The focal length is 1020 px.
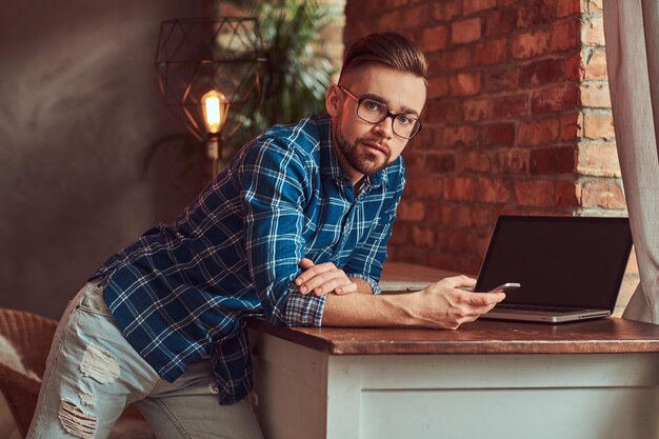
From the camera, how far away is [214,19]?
5.66m

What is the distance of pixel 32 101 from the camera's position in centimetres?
543

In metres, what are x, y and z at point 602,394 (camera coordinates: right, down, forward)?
(0.54, 0.35, 2.04)

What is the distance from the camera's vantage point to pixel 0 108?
5.38 meters

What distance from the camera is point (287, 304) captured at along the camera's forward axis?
1976 mm

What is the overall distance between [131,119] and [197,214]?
3459mm

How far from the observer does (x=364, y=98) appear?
2.15 metres

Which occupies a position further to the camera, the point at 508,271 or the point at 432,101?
the point at 432,101

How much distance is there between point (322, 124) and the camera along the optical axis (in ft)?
7.35

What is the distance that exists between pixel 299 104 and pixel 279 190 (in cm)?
354

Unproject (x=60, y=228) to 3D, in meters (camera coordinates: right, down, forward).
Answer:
(-1.45, 0.05, 5.52)

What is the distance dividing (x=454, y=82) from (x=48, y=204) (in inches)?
110

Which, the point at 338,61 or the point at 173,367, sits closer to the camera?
the point at 173,367

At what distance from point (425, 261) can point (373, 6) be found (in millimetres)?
1116

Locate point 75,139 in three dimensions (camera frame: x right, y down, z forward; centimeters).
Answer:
(-137, -43, 550)

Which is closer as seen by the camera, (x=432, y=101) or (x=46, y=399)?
(x=46, y=399)

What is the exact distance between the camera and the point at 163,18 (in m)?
5.68

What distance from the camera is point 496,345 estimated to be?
6.15 ft

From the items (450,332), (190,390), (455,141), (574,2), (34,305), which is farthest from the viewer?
(34,305)

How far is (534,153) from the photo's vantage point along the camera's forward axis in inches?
119

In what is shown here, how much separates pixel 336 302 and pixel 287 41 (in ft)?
12.4

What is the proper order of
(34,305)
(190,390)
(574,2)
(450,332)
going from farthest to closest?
(34,305) > (574,2) > (190,390) > (450,332)

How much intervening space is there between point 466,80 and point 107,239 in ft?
9.20
